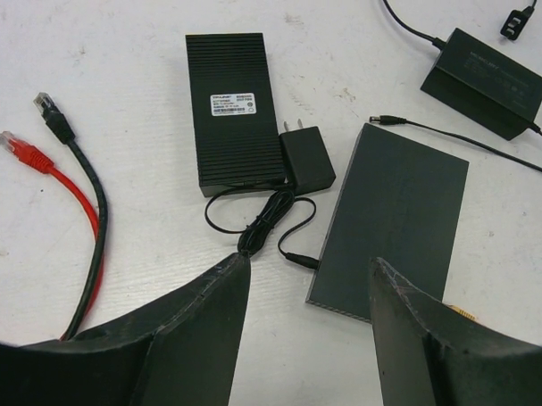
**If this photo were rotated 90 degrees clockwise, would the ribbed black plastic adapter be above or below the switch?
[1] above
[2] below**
[1]

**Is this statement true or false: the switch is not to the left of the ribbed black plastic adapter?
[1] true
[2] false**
[1]

